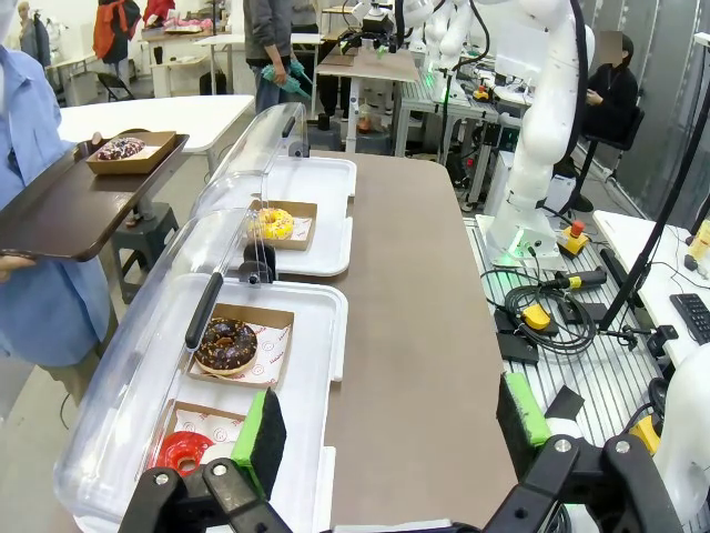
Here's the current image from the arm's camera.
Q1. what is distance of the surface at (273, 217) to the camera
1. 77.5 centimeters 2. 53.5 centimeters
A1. 1. 77.5 centimeters

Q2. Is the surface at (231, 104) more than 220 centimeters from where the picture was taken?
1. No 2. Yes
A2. 1. No

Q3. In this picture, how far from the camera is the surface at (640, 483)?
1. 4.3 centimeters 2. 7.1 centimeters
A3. 2. 7.1 centimeters

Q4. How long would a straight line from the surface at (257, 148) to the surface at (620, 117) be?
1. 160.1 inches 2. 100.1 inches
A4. 2. 100.1 inches

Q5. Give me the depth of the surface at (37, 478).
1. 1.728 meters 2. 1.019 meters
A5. 2. 1.019 meters

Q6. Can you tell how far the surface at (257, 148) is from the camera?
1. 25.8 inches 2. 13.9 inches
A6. 1. 25.8 inches

